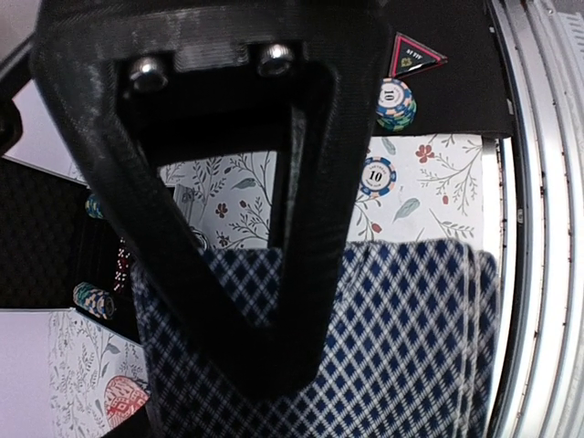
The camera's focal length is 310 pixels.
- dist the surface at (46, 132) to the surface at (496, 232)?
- About 74.4 cm.
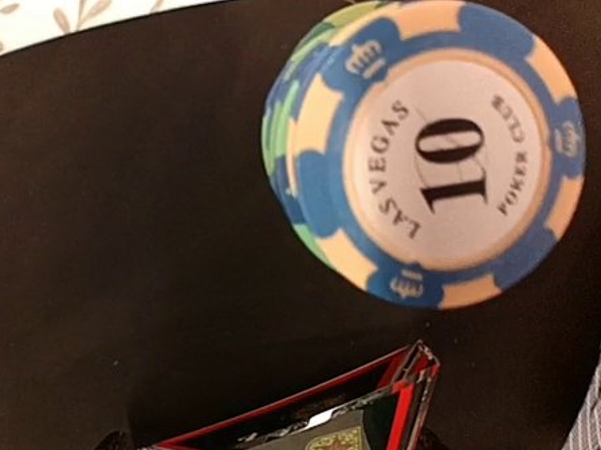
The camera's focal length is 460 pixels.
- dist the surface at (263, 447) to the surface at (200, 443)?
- About 1.5 cm.
